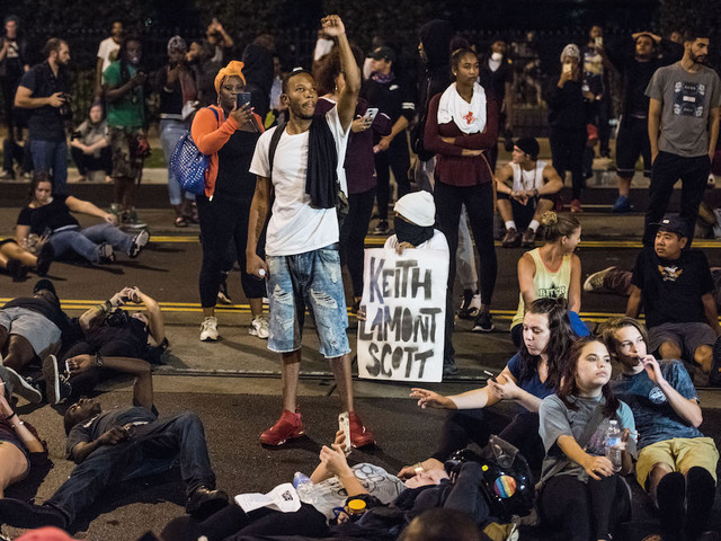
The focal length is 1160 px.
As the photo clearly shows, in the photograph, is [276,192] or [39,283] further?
[39,283]

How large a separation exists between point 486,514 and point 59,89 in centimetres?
922

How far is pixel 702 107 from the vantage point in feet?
35.0

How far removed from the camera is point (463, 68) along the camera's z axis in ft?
28.2

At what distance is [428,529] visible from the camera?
12.1 feet

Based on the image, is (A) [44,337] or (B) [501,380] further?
(A) [44,337]

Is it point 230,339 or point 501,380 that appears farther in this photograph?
point 230,339

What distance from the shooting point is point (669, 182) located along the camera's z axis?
10.9m

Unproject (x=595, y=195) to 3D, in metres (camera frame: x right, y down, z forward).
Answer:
(3.16, -1.01, 15.62)

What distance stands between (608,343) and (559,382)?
1.50 feet

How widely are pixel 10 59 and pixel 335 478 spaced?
1353 centimetres

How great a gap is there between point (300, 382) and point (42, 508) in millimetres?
2705

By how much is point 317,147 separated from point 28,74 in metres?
7.31

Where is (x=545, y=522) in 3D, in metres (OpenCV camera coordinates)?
(0.95, 1.29, 5.95)

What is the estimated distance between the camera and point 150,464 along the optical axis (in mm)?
6602

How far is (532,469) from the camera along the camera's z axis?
6625 millimetres

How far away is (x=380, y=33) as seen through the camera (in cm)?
2028

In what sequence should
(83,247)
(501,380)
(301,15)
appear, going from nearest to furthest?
(501,380), (83,247), (301,15)

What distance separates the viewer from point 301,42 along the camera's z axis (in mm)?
20984

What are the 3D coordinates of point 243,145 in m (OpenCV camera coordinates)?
(-0.87, -0.93, 8.70)

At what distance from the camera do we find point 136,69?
1476 cm

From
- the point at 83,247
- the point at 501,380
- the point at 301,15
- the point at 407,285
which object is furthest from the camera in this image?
the point at 301,15

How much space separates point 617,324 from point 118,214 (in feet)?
25.7
